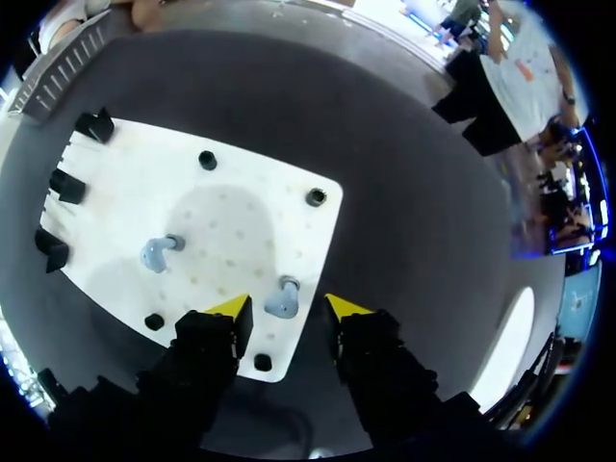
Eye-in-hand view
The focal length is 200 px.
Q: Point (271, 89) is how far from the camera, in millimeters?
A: 157 millimeters
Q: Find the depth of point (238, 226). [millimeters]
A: 130 millimeters
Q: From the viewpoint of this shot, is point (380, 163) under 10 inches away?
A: yes
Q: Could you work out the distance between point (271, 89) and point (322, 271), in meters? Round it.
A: 0.16 meters
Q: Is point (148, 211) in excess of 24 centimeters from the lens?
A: no
